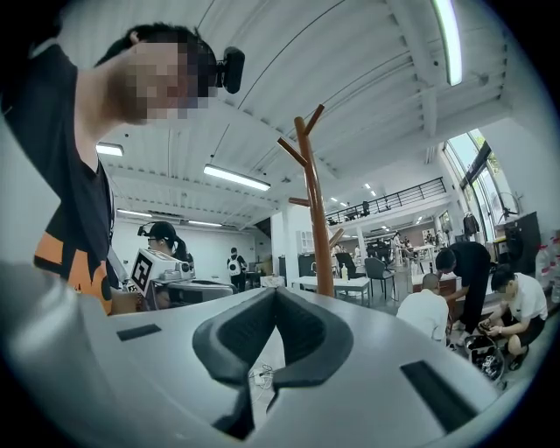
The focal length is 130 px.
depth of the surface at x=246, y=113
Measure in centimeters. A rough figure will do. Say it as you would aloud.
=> One hundred thirty centimetres
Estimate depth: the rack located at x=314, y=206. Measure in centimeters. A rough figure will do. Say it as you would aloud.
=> Twenty-nine centimetres
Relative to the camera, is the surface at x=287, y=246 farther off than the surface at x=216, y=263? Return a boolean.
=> False
